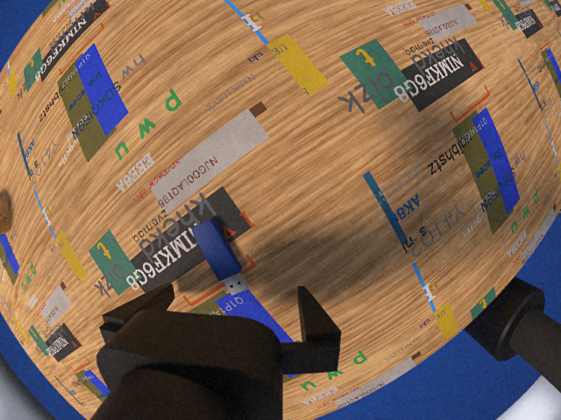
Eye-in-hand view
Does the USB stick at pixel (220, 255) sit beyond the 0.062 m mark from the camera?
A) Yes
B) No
A
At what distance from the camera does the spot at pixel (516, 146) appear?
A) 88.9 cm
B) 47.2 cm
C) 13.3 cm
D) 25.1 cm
C
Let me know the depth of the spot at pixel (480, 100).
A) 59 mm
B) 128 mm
B
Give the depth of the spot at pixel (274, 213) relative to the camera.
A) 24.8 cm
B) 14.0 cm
B
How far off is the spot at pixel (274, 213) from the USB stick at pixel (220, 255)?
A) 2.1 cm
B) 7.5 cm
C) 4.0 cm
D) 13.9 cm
C
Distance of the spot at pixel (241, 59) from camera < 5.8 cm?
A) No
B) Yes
A
